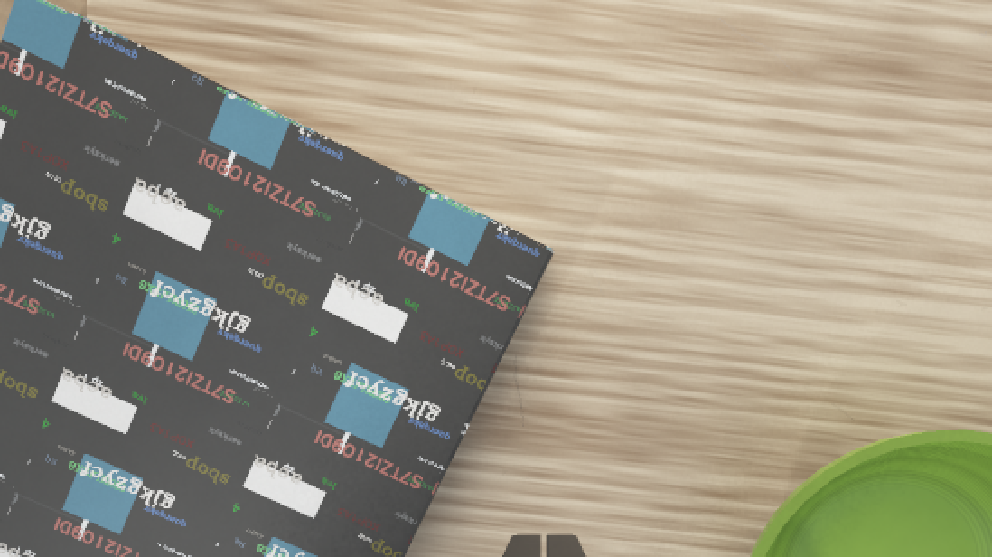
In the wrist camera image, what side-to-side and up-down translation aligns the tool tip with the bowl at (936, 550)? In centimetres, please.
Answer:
11.7 right / 4.3 down
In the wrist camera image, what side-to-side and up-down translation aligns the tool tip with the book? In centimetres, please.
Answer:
8.8 left / 1.9 up
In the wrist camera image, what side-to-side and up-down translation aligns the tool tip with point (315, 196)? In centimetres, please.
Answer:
5.7 left / 5.9 up
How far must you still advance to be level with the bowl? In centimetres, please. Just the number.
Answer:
7.9
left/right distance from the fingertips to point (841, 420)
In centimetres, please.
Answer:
8.7 right
